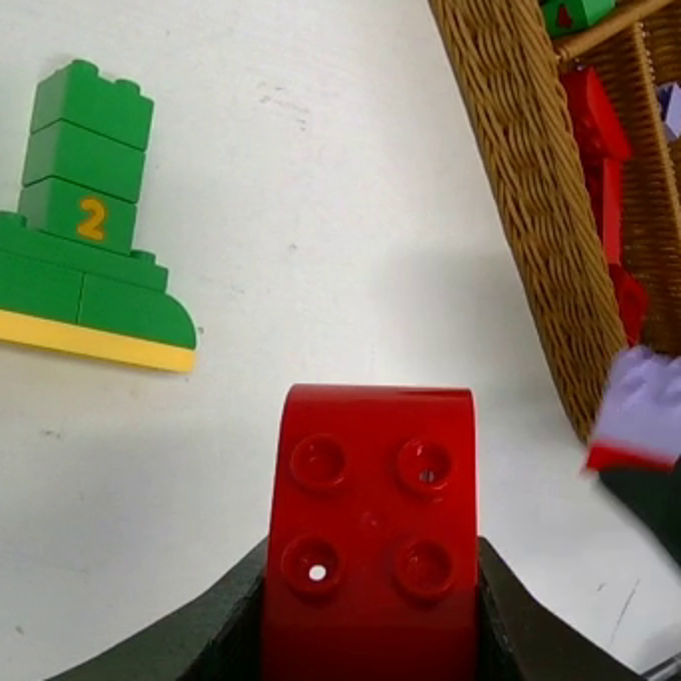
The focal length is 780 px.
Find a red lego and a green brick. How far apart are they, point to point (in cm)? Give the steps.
Red lego: pixel (368, 622), depth ≈ 11.1 cm
Green brick: pixel (76, 96), depth ≈ 26.4 cm
Gap in the image plane ≈ 18.1 cm
Depth gap = 26.4 - 11.1 = 15.3 cm
Total distance = √(gap in the image plane² + depth gap²) = √(18.1² + 15.3²) = 23.7 cm
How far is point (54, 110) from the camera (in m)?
0.266
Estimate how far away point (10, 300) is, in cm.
25.5
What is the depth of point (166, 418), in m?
0.333
